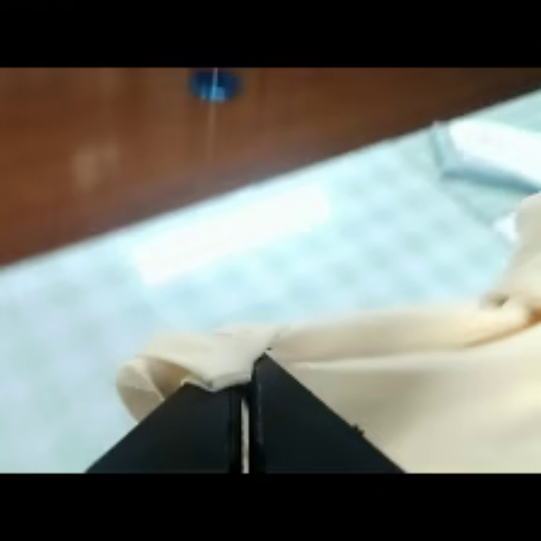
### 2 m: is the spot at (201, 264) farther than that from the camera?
no

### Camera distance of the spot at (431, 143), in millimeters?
around 1175 mm

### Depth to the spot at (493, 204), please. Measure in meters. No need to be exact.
around 1.08 m

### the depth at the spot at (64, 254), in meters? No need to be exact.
around 0.86 m

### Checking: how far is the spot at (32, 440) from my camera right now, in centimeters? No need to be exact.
around 68 cm

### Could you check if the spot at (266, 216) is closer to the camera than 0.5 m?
no

